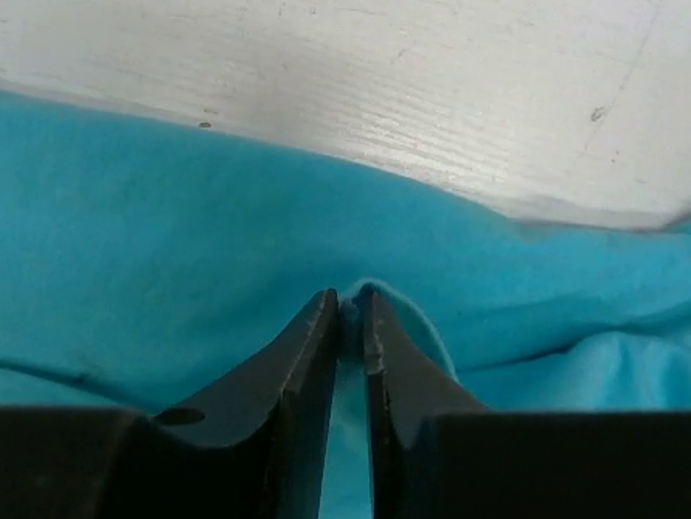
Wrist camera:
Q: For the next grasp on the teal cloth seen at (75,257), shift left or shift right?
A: left
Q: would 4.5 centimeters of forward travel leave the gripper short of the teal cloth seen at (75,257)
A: no
